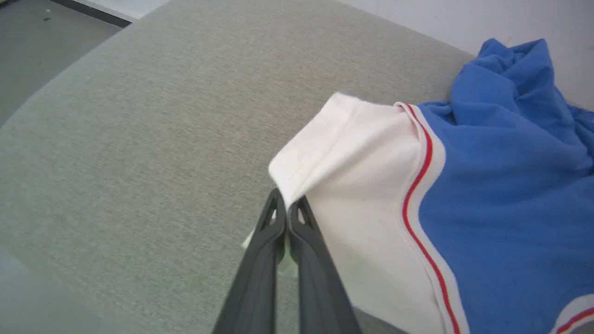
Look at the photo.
Measured in 3D, the distance from the spot at pixel x=235, y=104 to the spot at pixel x=277, y=127 is 48 mm.
The camera depth at the spot at pixel x=196, y=12 is 303 mm.
Looking at the spot at pixel x=235, y=104 and the spot at pixel x=423, y=233, the one further back is the spot at pixel x=235, y=104.
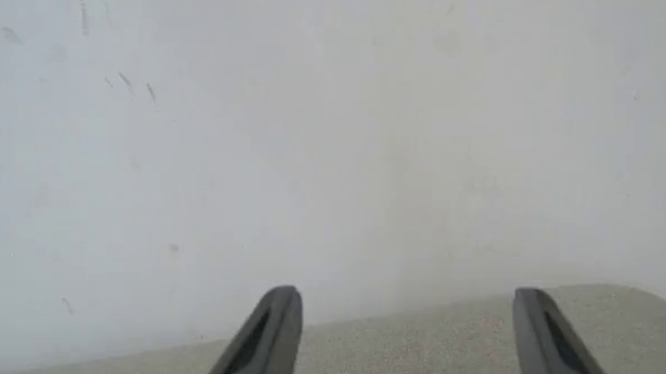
Measured in 3D, the distance from the spot at pixel x=145, y=361 to the spot at pixel x=145, y=329 is 152 mm.
The camera depth at the spot at pixel x=278, y=364 is 93 mm.
Looking at the spot at pixel x=145, y=361 and the spot at pixel x=414, y=225, the one further back is the spot at pixel x=414, y=225.
